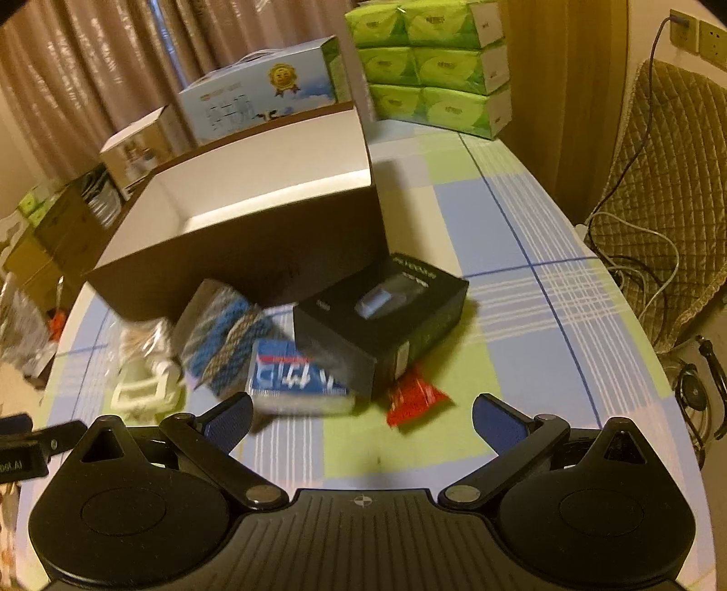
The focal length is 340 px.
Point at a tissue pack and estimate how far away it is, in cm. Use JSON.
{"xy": [296, 382], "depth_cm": 25.0}
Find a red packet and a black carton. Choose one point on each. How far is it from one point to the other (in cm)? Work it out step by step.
Red packet: at (412, 396), depth ≈ 24.0 cm
Black carton: at (382, 319), depth ≈ 23.2 cm
Difference across the image ≈ 6.0 cm
Depth difference = 24.0 − 23.2 = 0.8 cm
Straight-line distance = √(difference across the image² + depth difference²) = √(6.0² + 0.8²) = 6.1 cm
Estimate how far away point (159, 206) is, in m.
0.452
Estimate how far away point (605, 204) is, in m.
0.665
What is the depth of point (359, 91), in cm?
59.7
